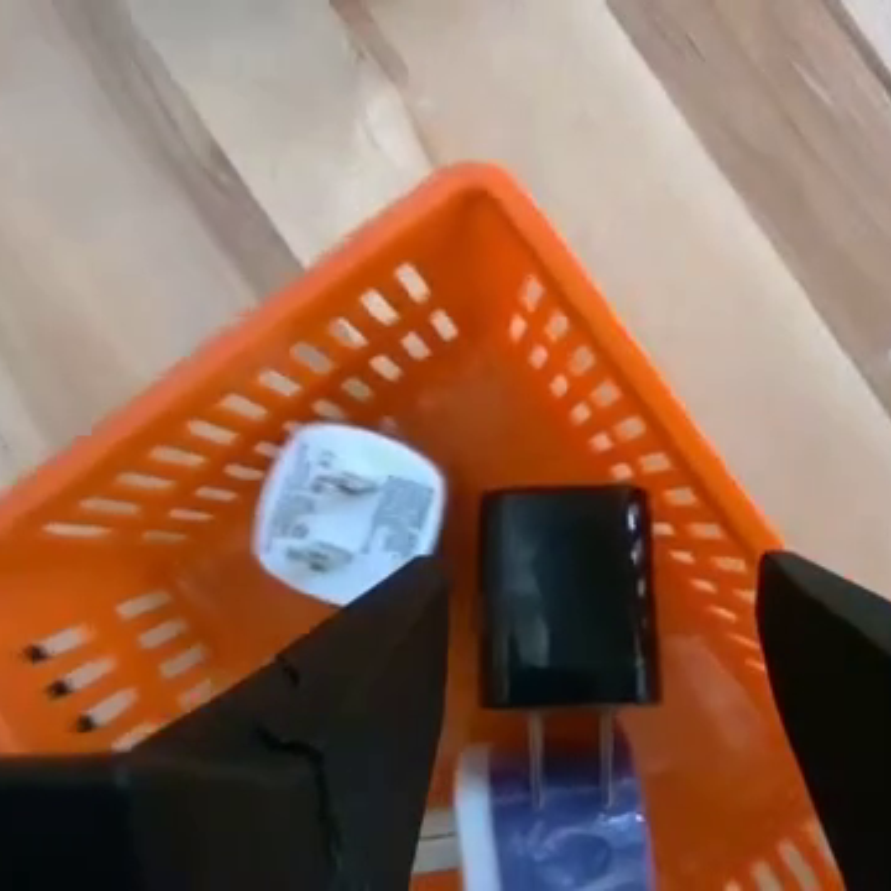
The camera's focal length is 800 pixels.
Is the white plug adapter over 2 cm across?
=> Yes
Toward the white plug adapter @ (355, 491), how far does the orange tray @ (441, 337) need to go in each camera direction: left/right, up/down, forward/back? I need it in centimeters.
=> Left: 1.2 cm, down: 3.0 cm, back: 2.3 cm
